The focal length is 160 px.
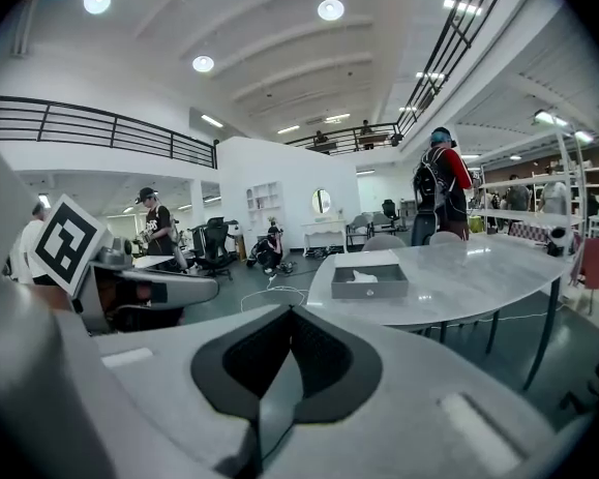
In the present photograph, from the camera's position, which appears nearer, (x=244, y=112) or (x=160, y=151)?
(x=160, y=151)

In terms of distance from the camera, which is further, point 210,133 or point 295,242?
point 210,133

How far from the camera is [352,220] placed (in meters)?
3.49

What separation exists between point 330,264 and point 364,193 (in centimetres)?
564.9

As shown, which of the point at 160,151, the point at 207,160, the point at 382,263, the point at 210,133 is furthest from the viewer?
the point at 210,133

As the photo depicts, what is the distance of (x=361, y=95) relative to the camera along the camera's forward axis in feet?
16.02

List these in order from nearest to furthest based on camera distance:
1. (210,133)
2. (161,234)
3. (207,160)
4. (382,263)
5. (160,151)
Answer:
(382,263), (161,234), (160,151), (207,160), (210,133)

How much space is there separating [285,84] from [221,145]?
3440 millimetres

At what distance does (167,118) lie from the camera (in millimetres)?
2704

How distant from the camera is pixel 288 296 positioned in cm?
191.1

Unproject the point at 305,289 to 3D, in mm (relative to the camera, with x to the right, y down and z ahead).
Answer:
(84, 663, 2041)

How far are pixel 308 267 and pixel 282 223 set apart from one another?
59.26 inches

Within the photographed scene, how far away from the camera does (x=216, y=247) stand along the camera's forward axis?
2.45m

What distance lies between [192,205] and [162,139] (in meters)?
1.93

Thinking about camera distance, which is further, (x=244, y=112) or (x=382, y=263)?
(x=244, y=112)

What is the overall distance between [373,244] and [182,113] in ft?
19.10

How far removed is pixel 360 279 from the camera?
513mm

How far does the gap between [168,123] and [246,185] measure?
113.60 inches

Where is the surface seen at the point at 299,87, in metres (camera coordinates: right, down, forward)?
(0.032, -5.848, 4.497)

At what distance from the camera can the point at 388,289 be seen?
0.42 metres

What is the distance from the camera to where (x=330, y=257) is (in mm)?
956

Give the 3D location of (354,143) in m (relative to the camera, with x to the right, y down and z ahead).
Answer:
(1.947, -3.355, 4.763)

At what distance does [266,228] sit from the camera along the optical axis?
4.01m
